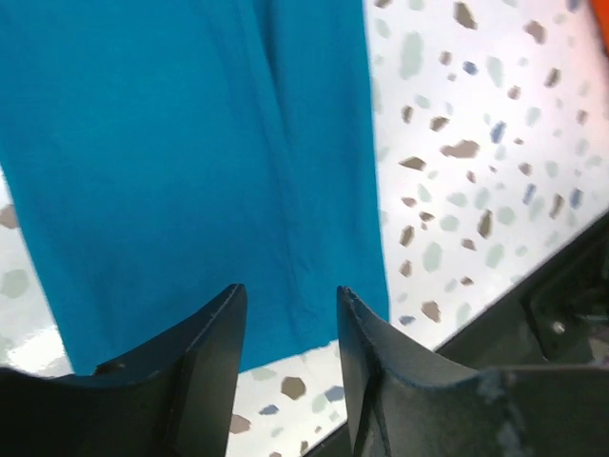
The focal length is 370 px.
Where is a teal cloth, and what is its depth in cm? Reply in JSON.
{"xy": [186, 154], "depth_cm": 18.8}
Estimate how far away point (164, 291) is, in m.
0.20
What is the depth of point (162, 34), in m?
0.17
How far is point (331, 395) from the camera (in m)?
0.25
